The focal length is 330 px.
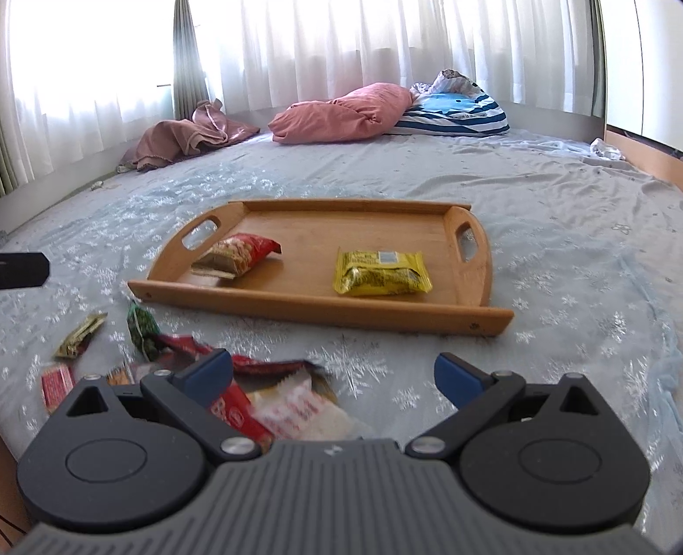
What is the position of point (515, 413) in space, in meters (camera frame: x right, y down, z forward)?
(0.050, 0.039, 0.078)

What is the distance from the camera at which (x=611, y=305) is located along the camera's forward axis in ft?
0.813

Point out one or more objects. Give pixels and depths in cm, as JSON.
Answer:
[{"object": "yellow packet", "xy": [381, 273], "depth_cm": 28.7}, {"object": "gold packet", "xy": [80, 334], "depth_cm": 25.0}, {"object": "wooden tray", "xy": [320, 307], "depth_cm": 26.2}, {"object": "red snack packet", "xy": [237, 256], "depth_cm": 31.2}, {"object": "green packet", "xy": [142, 330], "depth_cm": 22.8}]

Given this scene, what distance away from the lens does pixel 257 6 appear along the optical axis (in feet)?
4.236

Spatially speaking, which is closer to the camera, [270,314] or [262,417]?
[262,417]

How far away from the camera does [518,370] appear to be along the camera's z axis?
208mm

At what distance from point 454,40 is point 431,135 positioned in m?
0.659

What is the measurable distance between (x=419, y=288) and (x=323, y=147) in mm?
893

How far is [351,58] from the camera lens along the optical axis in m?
1.421

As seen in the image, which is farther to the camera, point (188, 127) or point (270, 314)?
point (188, 127)

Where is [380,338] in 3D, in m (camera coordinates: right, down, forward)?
(0.031, 0.048, 0.256)

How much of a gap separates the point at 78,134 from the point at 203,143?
61.6 centimetres

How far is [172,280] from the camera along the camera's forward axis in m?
0.335

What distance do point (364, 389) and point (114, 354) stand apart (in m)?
0.225

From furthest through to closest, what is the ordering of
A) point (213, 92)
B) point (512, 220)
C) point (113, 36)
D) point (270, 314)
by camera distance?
point (213, 92), point (113, 36), point (512, 220), point (270, 314)

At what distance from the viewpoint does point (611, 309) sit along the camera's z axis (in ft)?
0.793

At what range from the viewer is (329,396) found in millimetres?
203

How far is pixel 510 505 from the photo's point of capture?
38 millimetres
